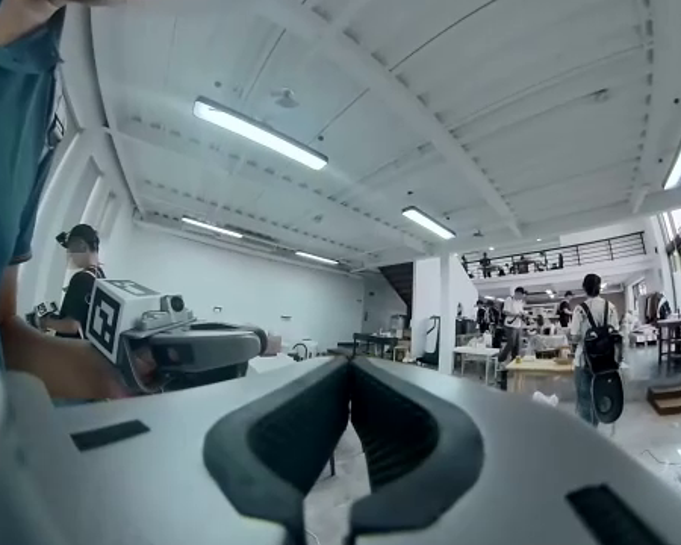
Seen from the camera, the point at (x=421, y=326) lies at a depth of 5.00 m.
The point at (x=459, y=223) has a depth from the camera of 3.49 m.
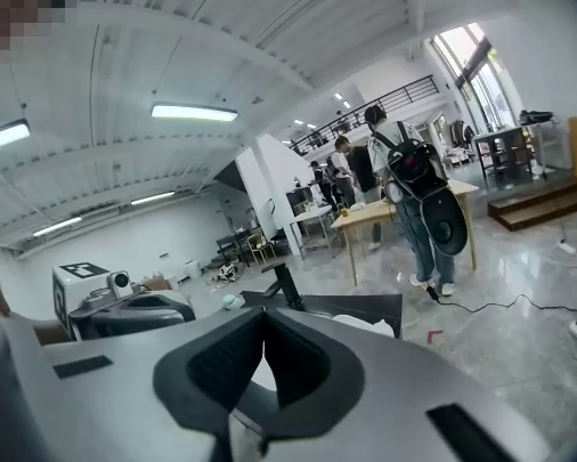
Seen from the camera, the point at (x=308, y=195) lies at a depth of 4.56 m.
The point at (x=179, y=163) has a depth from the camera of 3.25 m.
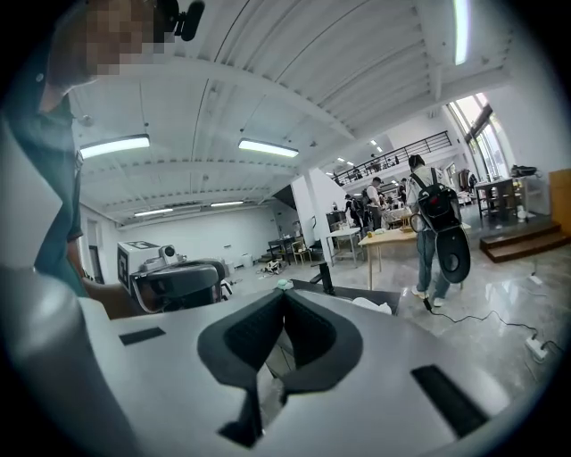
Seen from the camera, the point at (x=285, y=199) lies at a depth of 5.09 m.
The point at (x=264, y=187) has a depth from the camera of 4.86 m.
